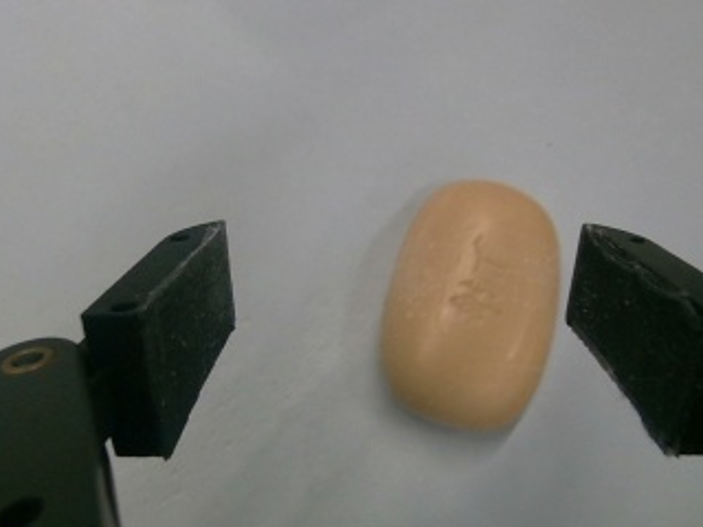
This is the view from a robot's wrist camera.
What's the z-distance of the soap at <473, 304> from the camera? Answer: about 15.7 cm
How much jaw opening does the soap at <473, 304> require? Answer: about 5.7 cm
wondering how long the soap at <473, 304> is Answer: about 8.9 cm
